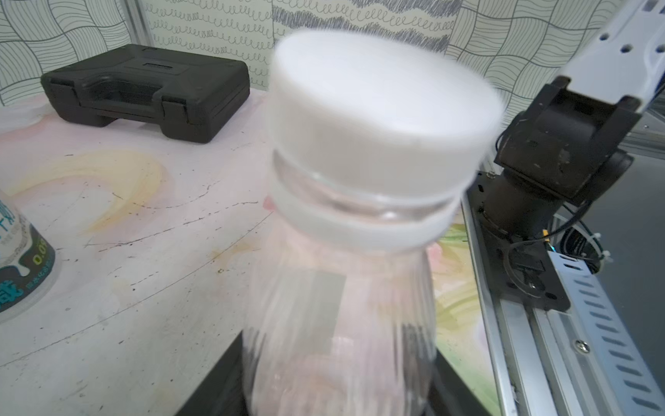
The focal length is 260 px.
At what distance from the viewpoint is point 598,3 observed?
1.316ft

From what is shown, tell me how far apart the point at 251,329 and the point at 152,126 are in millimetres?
457

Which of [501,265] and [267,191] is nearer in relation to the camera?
[501,265]

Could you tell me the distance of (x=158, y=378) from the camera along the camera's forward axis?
187mm

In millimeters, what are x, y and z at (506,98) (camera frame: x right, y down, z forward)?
(349, -208, 513)

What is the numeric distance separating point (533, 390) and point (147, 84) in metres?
0.551

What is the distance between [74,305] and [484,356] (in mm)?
340

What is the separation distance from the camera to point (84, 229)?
0.262 metres

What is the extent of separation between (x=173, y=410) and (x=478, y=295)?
0.268m

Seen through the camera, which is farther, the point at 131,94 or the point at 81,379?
the point at 131,94

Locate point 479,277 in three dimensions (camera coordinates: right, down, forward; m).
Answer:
(0.153, 0.067, 0.274)

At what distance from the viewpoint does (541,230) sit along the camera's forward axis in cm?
28.3

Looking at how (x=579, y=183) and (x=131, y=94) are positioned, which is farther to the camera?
(x=131, y=94)

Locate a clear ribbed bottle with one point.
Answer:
(341, 329)

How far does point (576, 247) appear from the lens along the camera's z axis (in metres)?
0.319

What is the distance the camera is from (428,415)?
0.066 m

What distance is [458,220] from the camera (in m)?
0.331

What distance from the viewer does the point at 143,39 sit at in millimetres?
605
